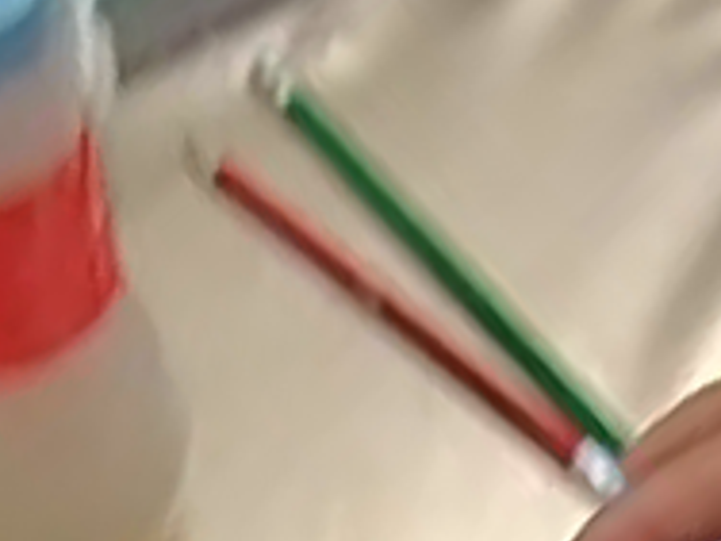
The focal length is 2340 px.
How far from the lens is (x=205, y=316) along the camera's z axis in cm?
56.5

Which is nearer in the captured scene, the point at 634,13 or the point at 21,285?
the point at 21,285

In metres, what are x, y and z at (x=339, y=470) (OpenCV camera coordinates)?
(-0.005, 0.046, 0.538)

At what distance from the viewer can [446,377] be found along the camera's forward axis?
55.3 centimetres

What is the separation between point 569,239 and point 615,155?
0.110 ft

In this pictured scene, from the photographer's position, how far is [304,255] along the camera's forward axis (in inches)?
22.67

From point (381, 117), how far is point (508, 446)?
10.5 centimetres

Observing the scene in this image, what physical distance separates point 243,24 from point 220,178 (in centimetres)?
5.5

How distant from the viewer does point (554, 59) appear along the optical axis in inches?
24.54

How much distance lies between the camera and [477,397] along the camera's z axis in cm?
55.0

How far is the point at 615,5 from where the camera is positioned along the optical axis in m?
0.64

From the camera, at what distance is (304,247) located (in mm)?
577

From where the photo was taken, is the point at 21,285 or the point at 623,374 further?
the point at 623,374

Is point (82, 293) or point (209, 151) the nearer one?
point (82, 293)

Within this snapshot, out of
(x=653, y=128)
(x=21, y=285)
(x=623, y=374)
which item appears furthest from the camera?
(x=653, y=128)

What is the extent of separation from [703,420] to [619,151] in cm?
18.3

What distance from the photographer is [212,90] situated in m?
0.61

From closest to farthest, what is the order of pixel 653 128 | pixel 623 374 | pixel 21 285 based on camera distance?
pixel 21 285 < pixel 623 374 < pixel 653 128

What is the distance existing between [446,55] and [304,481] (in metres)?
0.14

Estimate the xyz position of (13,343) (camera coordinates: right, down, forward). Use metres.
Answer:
(-0.066, 0.014, 0.446)

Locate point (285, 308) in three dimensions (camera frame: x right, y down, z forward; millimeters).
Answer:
(-18, 9, 566)

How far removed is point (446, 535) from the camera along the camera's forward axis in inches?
20.60

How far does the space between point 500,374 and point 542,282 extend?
0.03 meters
